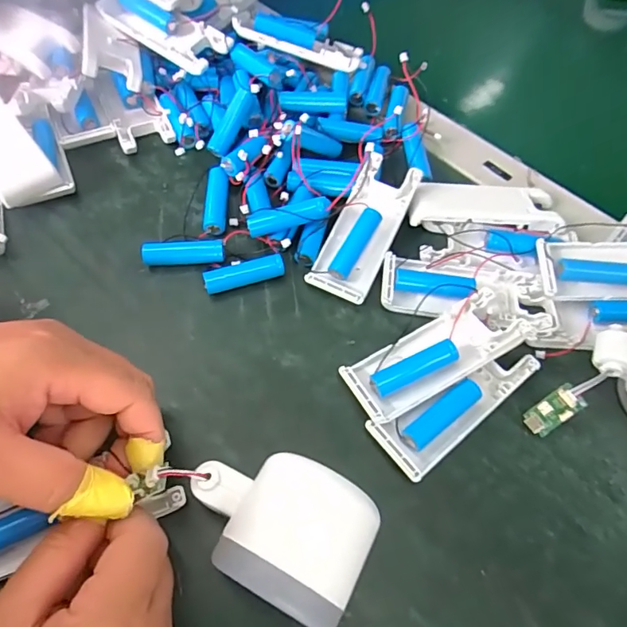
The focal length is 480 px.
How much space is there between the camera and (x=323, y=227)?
31.4 centimetres

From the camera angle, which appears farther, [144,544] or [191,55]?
[191,55]

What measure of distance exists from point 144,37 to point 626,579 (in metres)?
0.463

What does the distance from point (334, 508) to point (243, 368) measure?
4.28 inches

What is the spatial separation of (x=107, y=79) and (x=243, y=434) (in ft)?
1.007

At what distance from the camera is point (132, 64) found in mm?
352

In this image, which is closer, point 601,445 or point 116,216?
point 601,445

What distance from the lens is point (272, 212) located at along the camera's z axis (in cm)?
30.6

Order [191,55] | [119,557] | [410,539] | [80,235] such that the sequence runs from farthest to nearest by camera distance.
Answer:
[191,55] > [80,235] > [410,539] > [119,557]

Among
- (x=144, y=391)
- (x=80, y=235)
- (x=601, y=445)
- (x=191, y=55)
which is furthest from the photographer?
(x=191, y=55)

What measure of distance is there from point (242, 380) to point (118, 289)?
99mm

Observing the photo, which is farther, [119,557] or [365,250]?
[365,250]

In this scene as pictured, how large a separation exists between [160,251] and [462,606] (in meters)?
0.256

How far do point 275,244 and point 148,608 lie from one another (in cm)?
21.0

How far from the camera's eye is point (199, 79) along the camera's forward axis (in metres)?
0.375

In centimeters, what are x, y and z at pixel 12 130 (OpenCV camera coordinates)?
(-20.3, -12.4, 32.5)

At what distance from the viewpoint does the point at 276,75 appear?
34.7 cm

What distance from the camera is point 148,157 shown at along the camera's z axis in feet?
1.173

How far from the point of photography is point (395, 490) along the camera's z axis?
0.255 m

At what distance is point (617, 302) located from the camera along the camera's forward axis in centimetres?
30.1

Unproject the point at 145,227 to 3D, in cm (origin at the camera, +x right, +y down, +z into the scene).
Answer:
(-11.3, -5.8, 32.5)

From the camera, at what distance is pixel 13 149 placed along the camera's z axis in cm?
31.9

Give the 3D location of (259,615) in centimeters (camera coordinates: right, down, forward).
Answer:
(-2.5, 14.1, 22.6)
